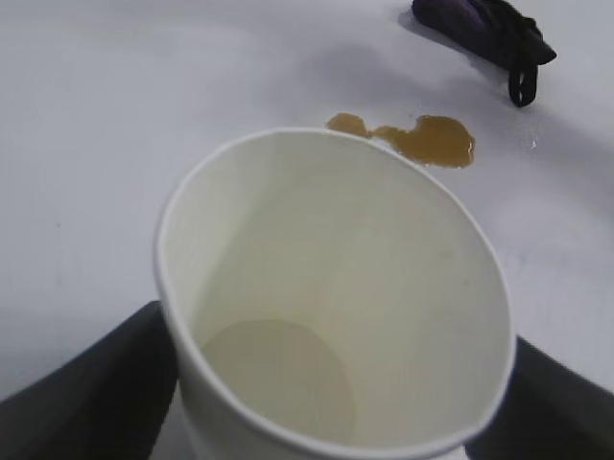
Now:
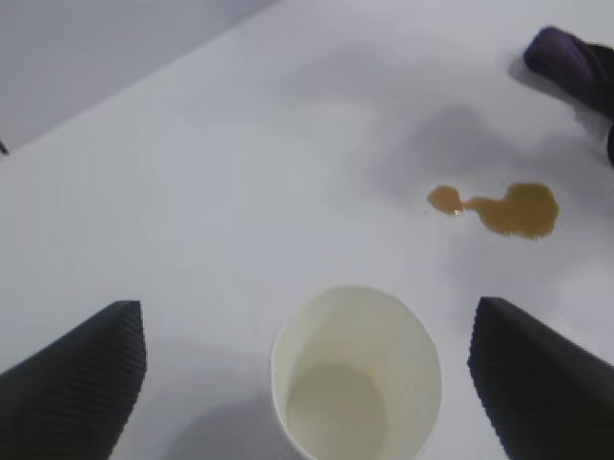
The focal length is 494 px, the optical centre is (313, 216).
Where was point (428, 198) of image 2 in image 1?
[328, 125]
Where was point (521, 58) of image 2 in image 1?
[409, 11]
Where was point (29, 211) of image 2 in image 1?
out of view
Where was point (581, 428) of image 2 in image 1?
on the gripper
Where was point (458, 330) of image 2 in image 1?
hidden
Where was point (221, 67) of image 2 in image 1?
out of view
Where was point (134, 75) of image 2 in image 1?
out of view
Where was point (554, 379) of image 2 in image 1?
on the gripper
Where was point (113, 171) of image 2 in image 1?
out of view
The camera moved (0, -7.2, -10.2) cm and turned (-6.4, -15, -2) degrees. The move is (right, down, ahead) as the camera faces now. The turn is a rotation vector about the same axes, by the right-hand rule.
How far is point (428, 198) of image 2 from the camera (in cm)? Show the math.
Same point in image 1: (328, 125)
Lens distortion: small
With the camera's turn undone = (328, 125) rotated by (6.4, 15, 2) degrees = (469, 64)
Disparity in y = 64 - 198 = -134 px
Pixels from centre = 64 - 216 = -152 px
Depth = (focal length * move down - pixels from centre * move ahead) / disparity = (494 * (-7.2) - (-152) * (-10.2)) / (-134) = (-3556.8 - 1550.4) / (-134) = -5107.2 / (-134) = 38.1 cm
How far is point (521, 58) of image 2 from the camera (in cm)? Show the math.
Same point in image 1: (409, 11)
Lens distortion: small
With the camera's turn undone = (409, 11) rotated by (6.4, 15, 2) degrees = (574, -75)
Disparity in y = -75 - 58 = -133 px
Pixels from centre = -75 - 216 = -291 px
Depth = (focal length * move down - pixels from centre * move ahead) / disparity = (494 * (-7.2) - (-291) * (-10.2)) / (-133) = (-3556.8 - 2968.2) / (-133) = -6525 / (-133) = 49.1 cm
